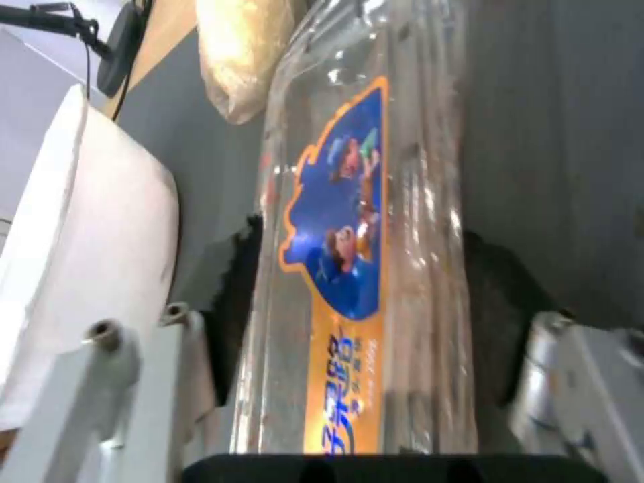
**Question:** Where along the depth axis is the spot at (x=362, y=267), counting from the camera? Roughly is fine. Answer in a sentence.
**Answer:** The spot at (x=362, y=267) appears at a camera distance of 5 inches.

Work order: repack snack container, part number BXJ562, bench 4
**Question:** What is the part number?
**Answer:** The part number is BXJ562.

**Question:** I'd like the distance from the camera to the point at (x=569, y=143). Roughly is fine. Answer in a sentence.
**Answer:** Judging by eye, the point at (x=569, y=143) is 5 inches from the camera.

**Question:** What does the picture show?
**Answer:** A robot gripper is positioned around a clear plastic package with a blue and orange label on a dark surface, next to a white container and a pale yellowish wrapped item.

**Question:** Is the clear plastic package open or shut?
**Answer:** It looks shut.

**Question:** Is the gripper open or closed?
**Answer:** The gripper is open, with its jaws spread on either side of the package.

